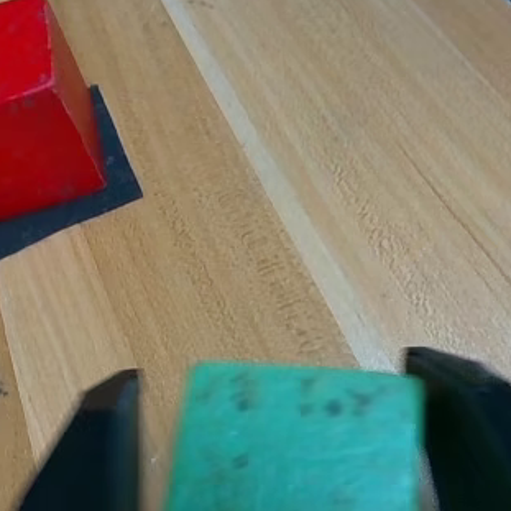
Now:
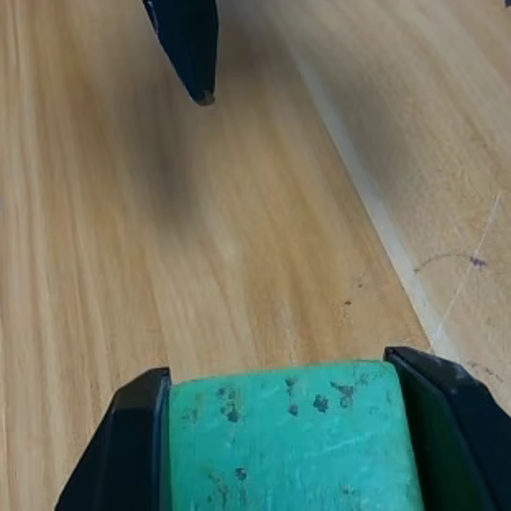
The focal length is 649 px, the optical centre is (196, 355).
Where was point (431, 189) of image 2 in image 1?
out of view
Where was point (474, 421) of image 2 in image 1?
on the gripper
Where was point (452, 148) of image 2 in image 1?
out of view
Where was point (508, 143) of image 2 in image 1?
out of view
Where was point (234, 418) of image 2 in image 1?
moved
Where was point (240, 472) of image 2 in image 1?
moved
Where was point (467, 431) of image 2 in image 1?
on the gripper
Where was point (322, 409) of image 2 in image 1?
moved
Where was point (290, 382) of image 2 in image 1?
moved
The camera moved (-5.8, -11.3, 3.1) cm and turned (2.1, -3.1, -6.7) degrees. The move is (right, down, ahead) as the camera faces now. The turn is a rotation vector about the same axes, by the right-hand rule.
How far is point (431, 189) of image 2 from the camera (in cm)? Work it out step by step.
In image 1: out of view, so can't triangulate
Depth ≈ 22.6 cm
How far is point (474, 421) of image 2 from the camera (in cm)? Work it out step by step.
In image 1: it moves with the camera, so can't triangulate
Depth ≈ 9.6 cm
